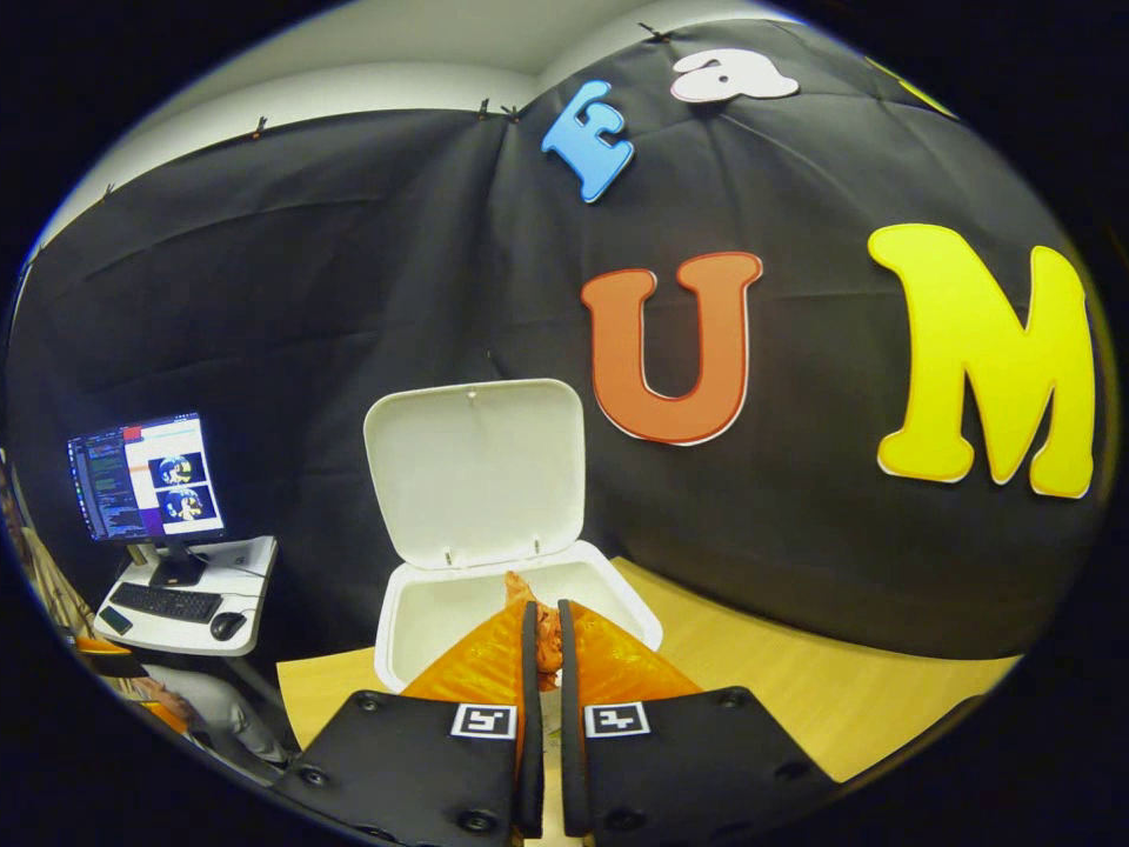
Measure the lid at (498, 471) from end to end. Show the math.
Physical size: about 19.2 cm
Edge pixels: (374, 484), (583, 463)
Size in pixels = sqrt((583 - 374)^2 + (484 - 463)^2) = 210 px
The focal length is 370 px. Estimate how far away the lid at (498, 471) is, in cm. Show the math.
Distance = focal length * physical size / size in pixels = 370 * 19.2 / 210 = 33.8 cm
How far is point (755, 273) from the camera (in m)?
0.36
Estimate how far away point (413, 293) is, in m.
0.78
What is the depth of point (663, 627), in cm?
52.6
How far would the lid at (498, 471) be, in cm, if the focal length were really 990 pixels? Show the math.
Distance = focal length * physical size / size in pixels = 990 * 19.2 / 210 = 90.5 cm
